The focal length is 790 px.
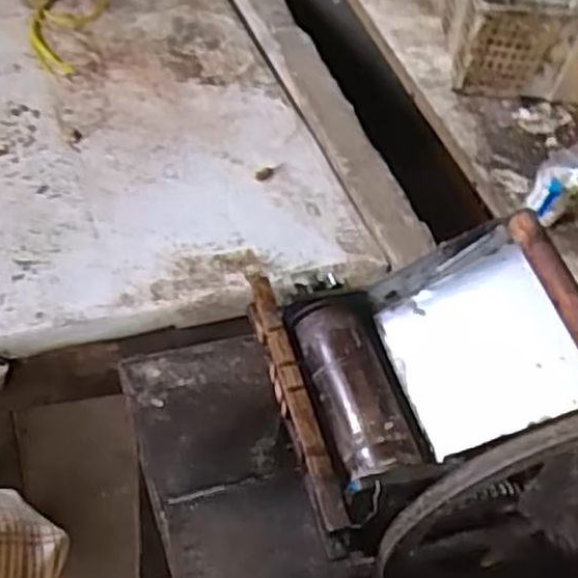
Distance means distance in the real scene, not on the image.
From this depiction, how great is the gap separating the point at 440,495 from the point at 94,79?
3.127 feet

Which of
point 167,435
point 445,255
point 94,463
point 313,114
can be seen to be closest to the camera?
point 445,255

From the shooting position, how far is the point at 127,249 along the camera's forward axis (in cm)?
100.4

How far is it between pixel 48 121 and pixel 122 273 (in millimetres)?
306

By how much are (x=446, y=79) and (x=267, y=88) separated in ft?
0.936

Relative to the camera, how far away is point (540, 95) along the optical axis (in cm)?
129.2

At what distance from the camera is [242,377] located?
0.871 meters

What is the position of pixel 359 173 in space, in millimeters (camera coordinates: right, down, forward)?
(102, -169, 1164)

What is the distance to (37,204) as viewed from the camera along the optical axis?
1.027 m

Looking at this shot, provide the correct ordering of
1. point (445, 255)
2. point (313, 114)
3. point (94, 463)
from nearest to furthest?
point (445, 255) < point (313, 114) < point (94, 463)

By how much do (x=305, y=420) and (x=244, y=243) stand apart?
48.8 centimetres

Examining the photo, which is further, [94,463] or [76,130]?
[94,463]

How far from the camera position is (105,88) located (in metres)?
1.211

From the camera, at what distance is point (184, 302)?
0.966 m

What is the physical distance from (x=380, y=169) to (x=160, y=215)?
0.338 m

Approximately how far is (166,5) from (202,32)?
0.348 ft

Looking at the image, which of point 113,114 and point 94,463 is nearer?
point 113,114

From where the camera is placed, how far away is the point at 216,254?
40.13 inches

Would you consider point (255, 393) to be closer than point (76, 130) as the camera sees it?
Yes

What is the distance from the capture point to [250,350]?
90.1cm

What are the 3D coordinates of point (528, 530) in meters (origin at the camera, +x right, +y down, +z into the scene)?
(0.171, 0.174, 0.570)

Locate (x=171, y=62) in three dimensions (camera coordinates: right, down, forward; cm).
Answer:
(-19.4, -37.0, 128.8)

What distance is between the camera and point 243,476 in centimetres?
79.4
